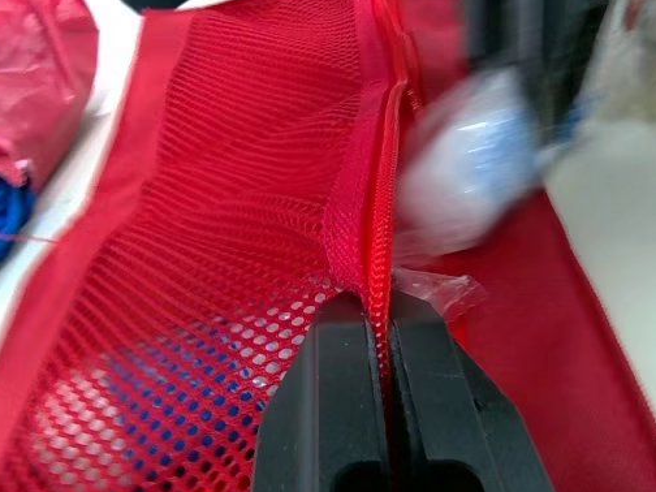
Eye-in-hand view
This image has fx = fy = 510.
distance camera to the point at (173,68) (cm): 22.5
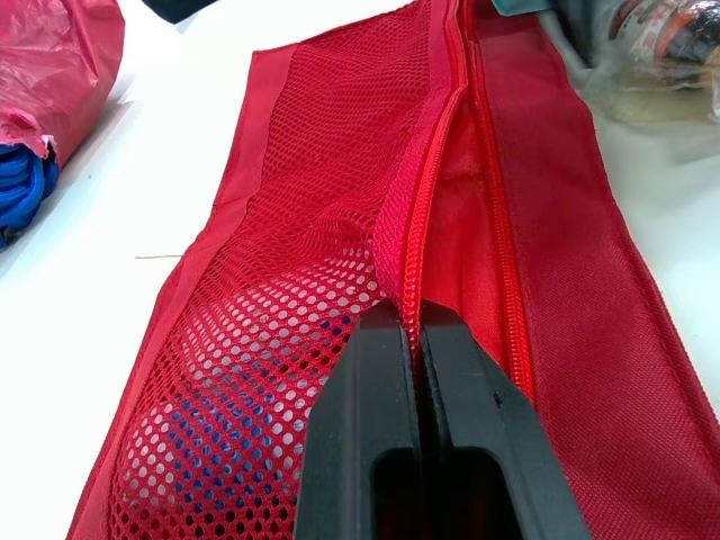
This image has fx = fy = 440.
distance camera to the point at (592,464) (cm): 9.6
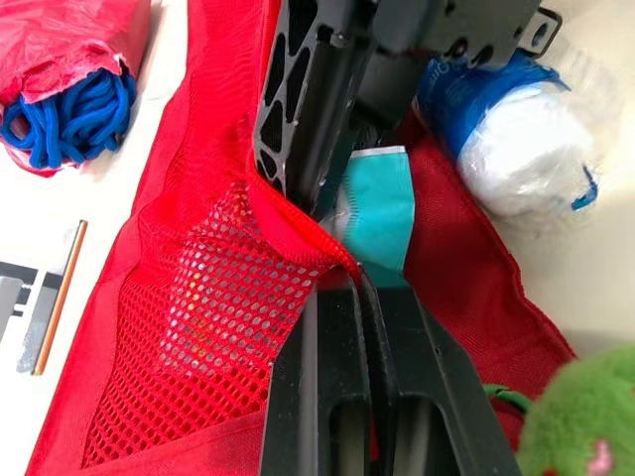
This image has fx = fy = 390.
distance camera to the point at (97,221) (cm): 36.1
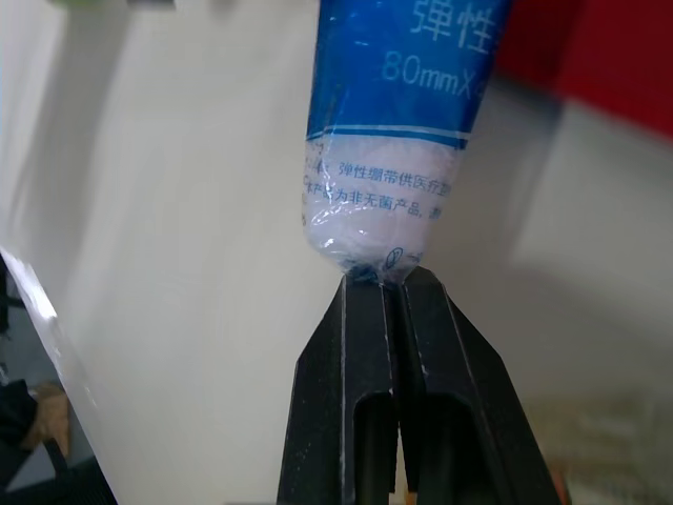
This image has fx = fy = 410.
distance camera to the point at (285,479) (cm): 5.3
